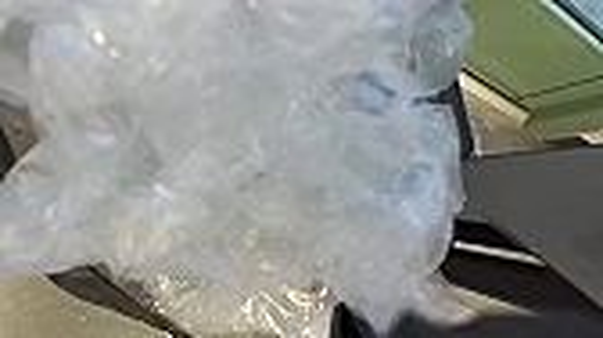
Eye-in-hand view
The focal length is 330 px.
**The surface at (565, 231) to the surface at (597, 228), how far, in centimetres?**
1.6 centimetres

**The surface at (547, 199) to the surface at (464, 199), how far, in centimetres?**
3.5 centimetres

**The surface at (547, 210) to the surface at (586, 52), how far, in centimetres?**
103.2 centimetres

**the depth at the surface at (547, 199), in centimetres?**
13.7 centimetres

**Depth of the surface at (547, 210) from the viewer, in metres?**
0.137 metres

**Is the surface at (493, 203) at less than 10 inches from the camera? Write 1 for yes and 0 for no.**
1

